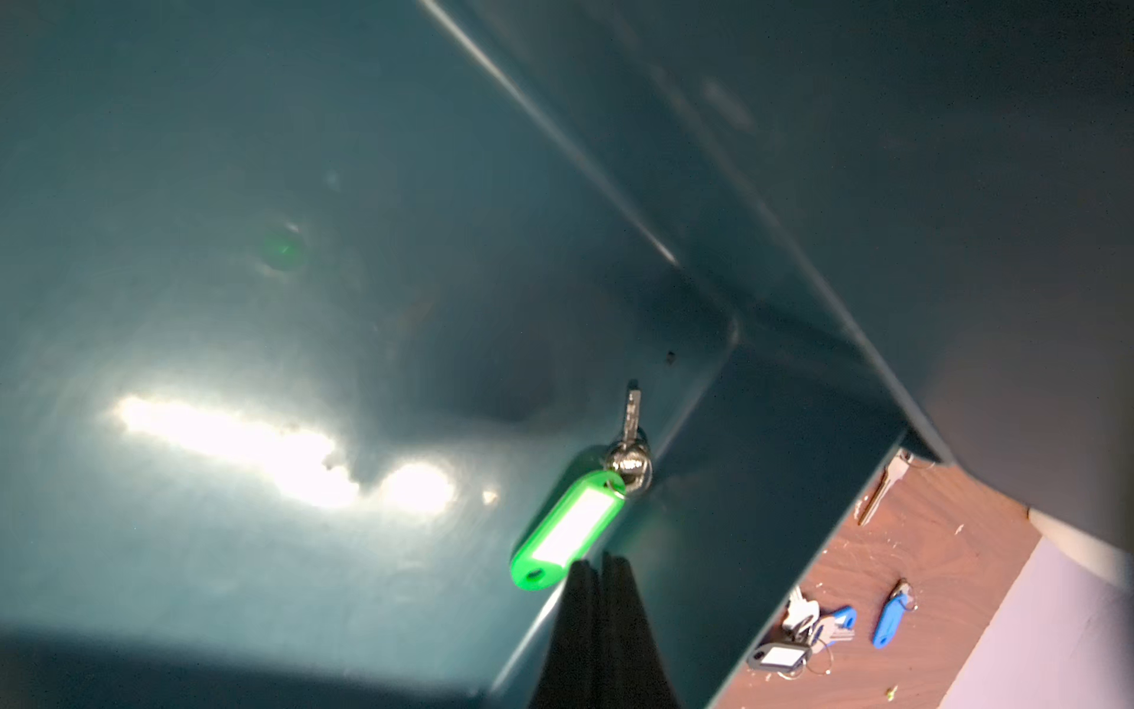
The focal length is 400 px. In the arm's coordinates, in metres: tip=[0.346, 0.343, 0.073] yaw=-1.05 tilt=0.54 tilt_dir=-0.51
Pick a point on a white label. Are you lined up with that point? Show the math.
White label: at (567, 532)
Going straight down, the gripper lands at: (514, 484)
Gap right in the picture: about 0.018 m
Gap up in the picture: about -0.019 m
Picture right, in the arm's axes = (cos(yaw), sin(yaw)) = (cos(-1.05), sin(-1.05)) = (0.498, -0.867)
Picture up, in the arm's axes = (-sin(yaw), cos(yaw)) = (0.867, 0.498)
Move = gap right * picture right + gap up * picture up = 0.018 * (0.498, -0.867) + (-0.019) * (0.867, 0.498) = (-0.008, -0.025) m
Target = tip + move = (0.346, 0.343) + (-0.008, -0.025) = (0.338, 0.318) m
Distance to move = sqrt((-0.008)^2 + (-0.025)^2) = 0.026 m
Lined up (within 0.02 m)? 0.026 >= 0.02, so no
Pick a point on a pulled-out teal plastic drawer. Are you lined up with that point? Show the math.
Pulled-out teal plastic drawer: at (245, 307)
Going straight down, the gripper lands at: (514, 484)
Gap right in the picture: about -0.065 m
Gap up in the picture: about 0.060 m
Picture right, in the arm's axes = (cos(yaw), sin(yaw)) = (cos(-1.05), sin(-1.05)) = (0.498, -0.867)
Picture up, in the arm's axes = (-sin(yaw), cos(yaw)) = (0.867, 0.498)
Move = gap right * picture right + gap up * picture up = -0.065 * (0.498, -0.867) + 0.060 * (0.867, 0.498) = (0.020, 0.086) m
Target = tip + move = (0.346, 0.343) + (0.020, 0.086) = (0.366, 0.429) m
Distance to move = sqrt(0.020^2 + 0.086^2) = 0.088 m
Lined up (within 0.02 m)? 0.088 >= 0.02, so no
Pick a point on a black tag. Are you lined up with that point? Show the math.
Black tag: at (775, 657)
Going straight down, the gripper lands at: (514, 484)
Gap right in the picture: about 0.168 m
Gap up in the picture: about -0.153 m
Picture right, in the arm's axes = (cos(yaw), sin(yaw)) = (cos(-1.05), sin(-1.05)) = (0.498, -0.867)
Picture up, in the arm's axes = (-sin(yaw), cos(yaw)) = (0.867, 0.498)
Move = gap right * picture right + gap up * picture up = 0.168 * (0.498, -0.867) + (-0.153) * (0.867, 0.498) = (-0.049, -0.222) m
Target = tip + move = (0.346, 0.343) + (-0.049, -0.222) = (0.297, 0.121) m
Distance to move = sqrt((-0.049)^2 + (-0.222)^2) = 0.227 m
Lined up (within 0.02 m)? 0.227 >= 0.02, so no
